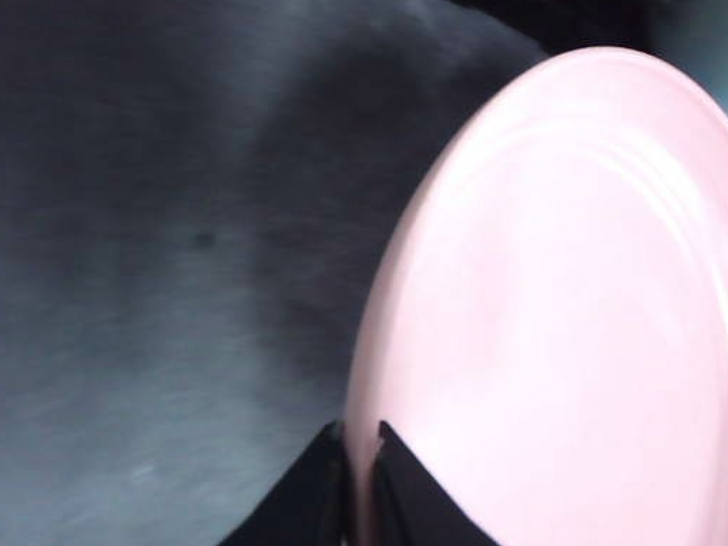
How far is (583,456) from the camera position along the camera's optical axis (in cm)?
19.9

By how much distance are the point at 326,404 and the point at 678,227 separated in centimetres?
13.8

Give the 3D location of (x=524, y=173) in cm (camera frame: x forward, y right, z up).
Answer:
(19.3, 4.8, 3.0)

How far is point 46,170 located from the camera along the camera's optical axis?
181mm

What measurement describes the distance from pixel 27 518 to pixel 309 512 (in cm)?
12.8

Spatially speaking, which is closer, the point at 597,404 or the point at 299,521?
the point at 299,521

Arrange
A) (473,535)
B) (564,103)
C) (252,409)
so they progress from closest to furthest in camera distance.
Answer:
(473,535) < (564,103) < (252,409)

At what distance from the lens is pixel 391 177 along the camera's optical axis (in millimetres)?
248

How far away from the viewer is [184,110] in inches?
8.00

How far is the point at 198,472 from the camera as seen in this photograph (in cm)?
20.5

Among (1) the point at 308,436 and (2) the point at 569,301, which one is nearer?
(2) the point at 569,301

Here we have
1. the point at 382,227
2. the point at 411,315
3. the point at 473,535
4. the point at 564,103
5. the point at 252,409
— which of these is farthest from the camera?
the point at 382,227

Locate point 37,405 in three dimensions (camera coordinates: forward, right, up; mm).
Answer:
(179, -91, -37)

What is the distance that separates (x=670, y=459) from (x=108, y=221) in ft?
0.649

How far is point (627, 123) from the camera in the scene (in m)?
0.208

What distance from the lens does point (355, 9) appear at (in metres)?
0.240

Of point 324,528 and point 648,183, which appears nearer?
point 324,528

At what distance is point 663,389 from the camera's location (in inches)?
8.74

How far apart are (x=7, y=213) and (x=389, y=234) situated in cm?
12.9

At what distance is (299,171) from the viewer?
22.6cm

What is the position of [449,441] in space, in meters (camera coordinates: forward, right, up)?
(0.168, 0.022, -0.044)

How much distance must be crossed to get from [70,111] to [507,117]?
0.405 ft

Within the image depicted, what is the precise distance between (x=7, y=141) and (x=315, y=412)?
0.128m
